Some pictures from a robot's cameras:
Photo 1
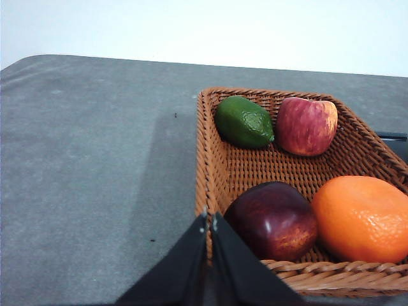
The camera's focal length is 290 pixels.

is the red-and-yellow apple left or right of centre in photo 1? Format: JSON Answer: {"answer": "right"}
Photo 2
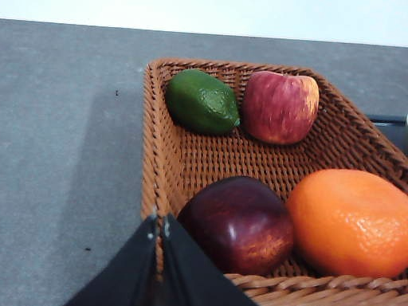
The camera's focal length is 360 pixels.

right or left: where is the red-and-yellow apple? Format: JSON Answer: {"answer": "right"}
